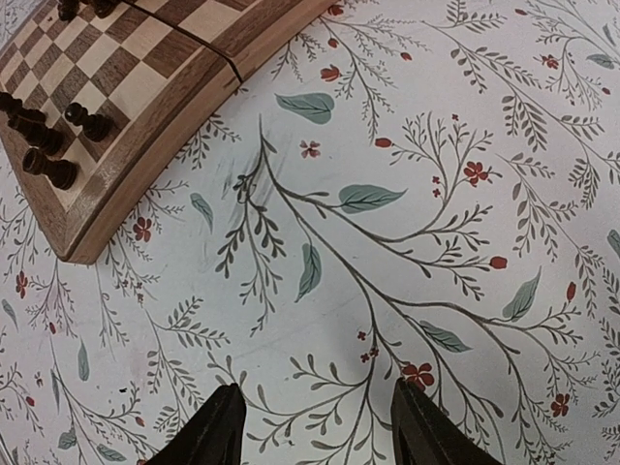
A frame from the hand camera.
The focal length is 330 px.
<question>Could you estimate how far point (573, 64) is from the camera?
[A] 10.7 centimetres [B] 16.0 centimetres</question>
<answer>[B]</answer>
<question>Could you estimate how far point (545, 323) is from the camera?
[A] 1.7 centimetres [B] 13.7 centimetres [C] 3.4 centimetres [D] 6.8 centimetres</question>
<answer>[B]</answer>
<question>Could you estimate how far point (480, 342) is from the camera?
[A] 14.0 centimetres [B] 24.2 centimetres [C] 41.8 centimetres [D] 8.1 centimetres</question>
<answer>[A]</answer>
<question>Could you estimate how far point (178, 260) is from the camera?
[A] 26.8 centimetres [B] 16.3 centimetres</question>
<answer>[B]</answer>
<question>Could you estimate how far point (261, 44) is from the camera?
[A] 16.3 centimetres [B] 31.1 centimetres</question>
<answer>[A]</answer>
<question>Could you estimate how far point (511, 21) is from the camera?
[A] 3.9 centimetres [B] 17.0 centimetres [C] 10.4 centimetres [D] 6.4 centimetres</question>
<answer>[B]</answer>
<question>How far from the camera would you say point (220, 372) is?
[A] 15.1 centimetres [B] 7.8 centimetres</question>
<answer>[A]</answer>
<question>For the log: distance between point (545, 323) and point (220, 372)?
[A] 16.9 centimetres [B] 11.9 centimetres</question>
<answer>[A]</answer>
